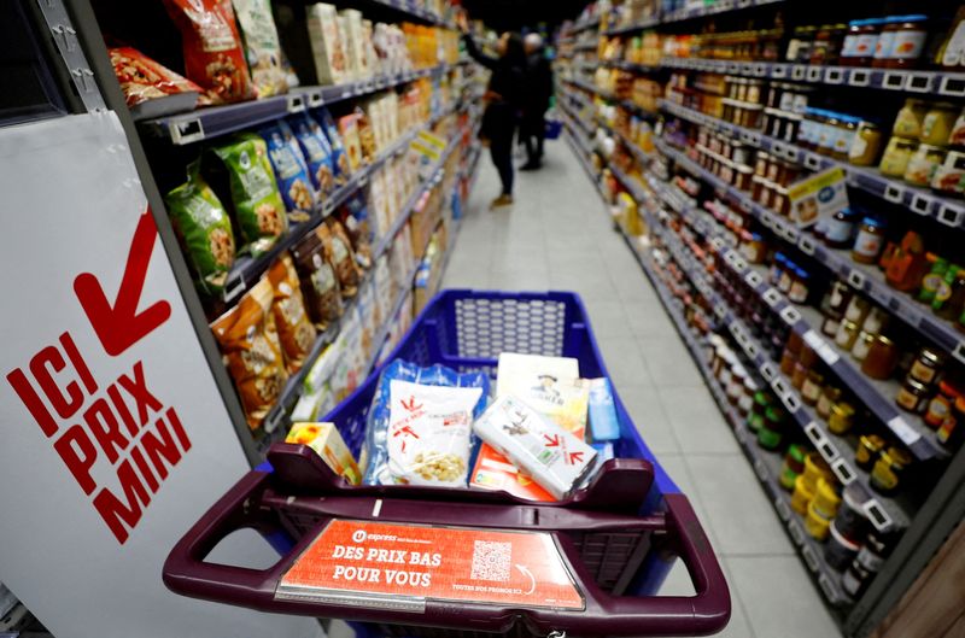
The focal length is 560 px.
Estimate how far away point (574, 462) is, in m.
0.97
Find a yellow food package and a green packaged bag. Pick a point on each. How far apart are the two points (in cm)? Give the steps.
Yellow food package: at (327, 448), depth: about 100.3 cm
Green packaged bag: at (203, 230), depth: about 102.8 cm
Difference across the image: about 45.7 cm
Depth difference = 102.8 - 100.3 = 2.5 cm
Total distance = sqrt(difference across the image^2 + depth difference^2) = sqrt(45.7^2 + 2.5^2) = 45.8 cm
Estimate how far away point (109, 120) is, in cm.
81.3
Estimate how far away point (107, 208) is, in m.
0.82
